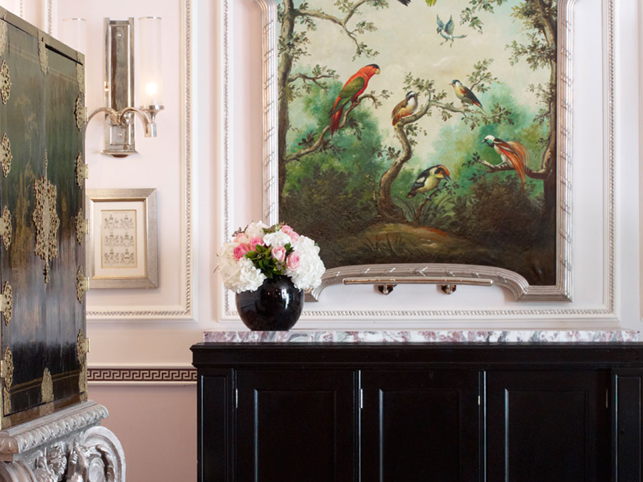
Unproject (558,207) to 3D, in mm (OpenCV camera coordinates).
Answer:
(1204, -173, 5295)

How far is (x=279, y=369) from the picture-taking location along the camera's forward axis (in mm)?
4477

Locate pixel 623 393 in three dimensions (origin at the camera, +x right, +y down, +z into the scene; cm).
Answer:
(129, 66, 446)

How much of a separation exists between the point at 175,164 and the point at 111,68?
599mm

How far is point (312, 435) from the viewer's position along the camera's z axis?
4.47m

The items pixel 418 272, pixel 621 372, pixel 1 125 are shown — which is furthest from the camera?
pixel 418 272

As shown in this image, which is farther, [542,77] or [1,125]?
[542,77]

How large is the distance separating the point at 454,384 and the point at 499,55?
1.82 metres

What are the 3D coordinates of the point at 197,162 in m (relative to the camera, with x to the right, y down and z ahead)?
(-0.66, -0.42, 5.34)

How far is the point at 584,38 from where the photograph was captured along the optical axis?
17.6 feet

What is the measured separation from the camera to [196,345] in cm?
446

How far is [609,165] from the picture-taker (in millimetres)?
5333

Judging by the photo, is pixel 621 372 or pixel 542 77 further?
pixel 542 77

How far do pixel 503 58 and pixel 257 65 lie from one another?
1.27 meters

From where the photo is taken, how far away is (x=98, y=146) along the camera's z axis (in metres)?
5.31

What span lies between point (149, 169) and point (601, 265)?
7.87 feet

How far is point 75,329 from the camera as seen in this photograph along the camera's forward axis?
11.5 feet

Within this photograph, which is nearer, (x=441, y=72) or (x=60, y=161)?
(x=60, y=161)

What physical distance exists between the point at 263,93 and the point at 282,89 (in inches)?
4.0

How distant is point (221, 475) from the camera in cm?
445

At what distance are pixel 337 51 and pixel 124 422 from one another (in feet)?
7.41

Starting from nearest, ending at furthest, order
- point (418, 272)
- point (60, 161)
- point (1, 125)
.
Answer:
point (1, 125)
point (60, 161)
point (418, 272)

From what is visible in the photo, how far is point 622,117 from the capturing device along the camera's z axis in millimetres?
5350
